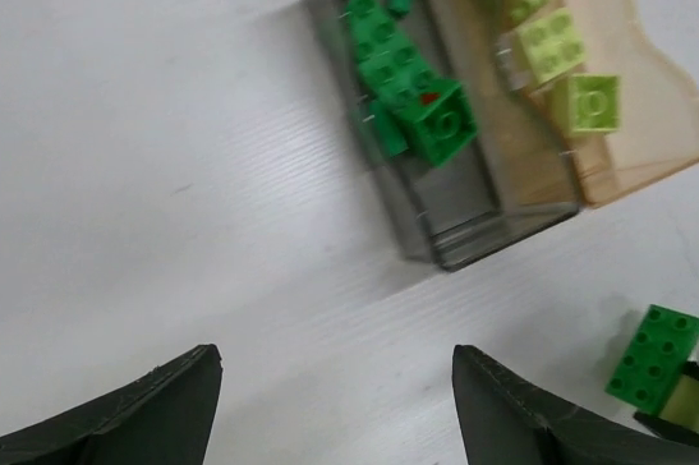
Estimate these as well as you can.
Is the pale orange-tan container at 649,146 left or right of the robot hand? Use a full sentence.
To grasp the pale orange-tan container at 649,146, the jaws have to slide right.

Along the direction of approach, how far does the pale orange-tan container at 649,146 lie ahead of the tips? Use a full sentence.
The approach-axis offset between the TCP and the pale orange-tan container at 649,146 is 19.5 cm.

